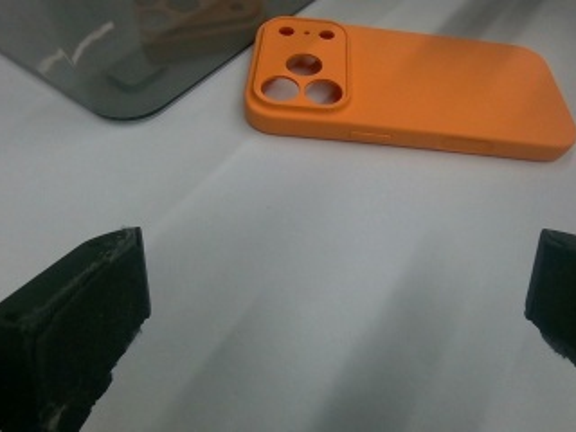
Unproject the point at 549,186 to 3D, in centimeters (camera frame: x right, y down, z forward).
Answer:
(12.0, -1.4, 17.3)

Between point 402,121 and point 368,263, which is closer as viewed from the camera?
point 368,263

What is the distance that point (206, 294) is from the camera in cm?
13.9

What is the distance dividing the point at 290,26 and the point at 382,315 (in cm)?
15.3

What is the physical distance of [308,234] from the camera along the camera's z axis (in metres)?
0.15

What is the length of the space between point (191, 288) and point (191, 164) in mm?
57

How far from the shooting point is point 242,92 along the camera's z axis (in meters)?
0.20

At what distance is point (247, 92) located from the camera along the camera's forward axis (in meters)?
0.18

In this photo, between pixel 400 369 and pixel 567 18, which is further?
pixel 567 18

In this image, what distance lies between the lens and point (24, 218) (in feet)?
0.50

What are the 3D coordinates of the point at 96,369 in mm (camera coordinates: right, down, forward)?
(-33, 27, 69)

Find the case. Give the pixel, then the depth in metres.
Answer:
(425, 85), 0.187 metres

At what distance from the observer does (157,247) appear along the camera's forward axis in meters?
0.15

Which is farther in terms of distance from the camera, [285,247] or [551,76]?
[551,76]

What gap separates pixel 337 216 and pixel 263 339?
5.7 cm

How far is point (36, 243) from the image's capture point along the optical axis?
0.480 ft

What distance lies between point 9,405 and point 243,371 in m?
0.08

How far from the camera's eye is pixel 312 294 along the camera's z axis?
14.1 centimetres
